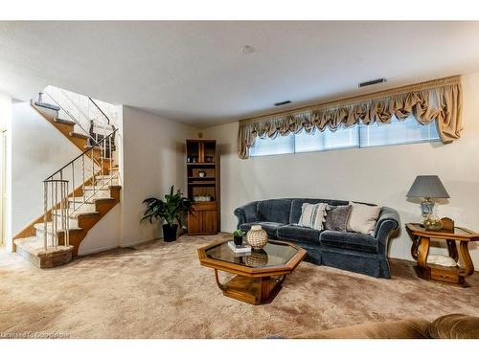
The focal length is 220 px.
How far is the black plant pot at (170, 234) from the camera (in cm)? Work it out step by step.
Opposite edges: (169, 223), (169, 242)
True span ≈ 34.3 cm
Apparent span = 242 − 223 = 19 px
Depth = focal length × true span ÷ apparent span = 220 × 34.3 ÷ 19 = 397.2 cm
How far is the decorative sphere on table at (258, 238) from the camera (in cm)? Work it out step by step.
Opposite edges: (257, 224), (257, 249)
True span ≈ 26.1 cm
Apparent span = 249 − 224 = 25 px
Depth = focal length × true span ÷ apparent span = 220 × 26.1 ÷ 25 = 229.7 cm
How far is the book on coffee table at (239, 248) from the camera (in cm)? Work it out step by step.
Opposite edges: (227, 244), (251, 251)
True span ≈ 25.8 cm
Apparent span = √((251 − 227)² + (251 − 244)²) = 25 px
Depth = focal length × true span ÷ apparent span = 220 × 25.8 ÷ 25 = 227.0 cm
